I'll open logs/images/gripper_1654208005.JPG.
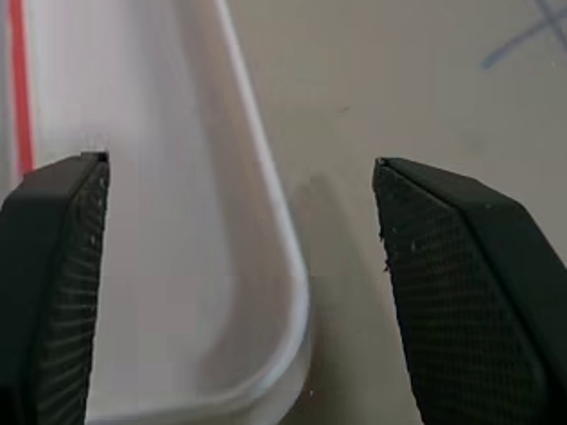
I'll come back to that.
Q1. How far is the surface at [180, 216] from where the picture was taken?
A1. Looks like 12.1 centimetres.

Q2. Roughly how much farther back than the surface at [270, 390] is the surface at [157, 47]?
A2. It's 5.1 centimetres deeper.

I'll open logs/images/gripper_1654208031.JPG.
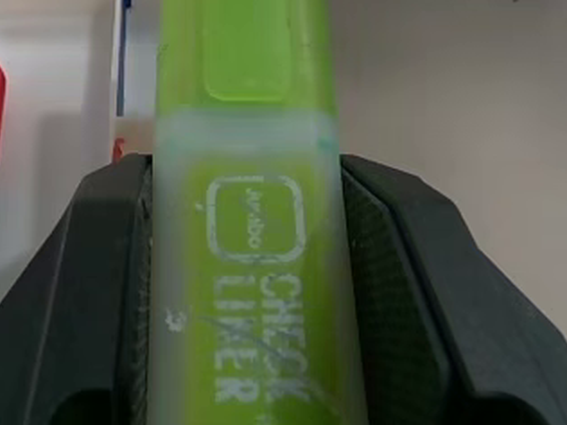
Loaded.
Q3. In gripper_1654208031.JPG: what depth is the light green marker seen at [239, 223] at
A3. About 8.5 centimetres.

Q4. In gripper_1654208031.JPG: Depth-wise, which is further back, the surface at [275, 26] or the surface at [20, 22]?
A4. the surface at [20, 22]

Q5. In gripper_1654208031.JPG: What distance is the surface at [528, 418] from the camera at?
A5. Approximately 6.2 centimetres.

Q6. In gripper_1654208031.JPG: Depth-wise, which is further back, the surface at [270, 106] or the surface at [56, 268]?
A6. The more distant is the surface at [270, 106].

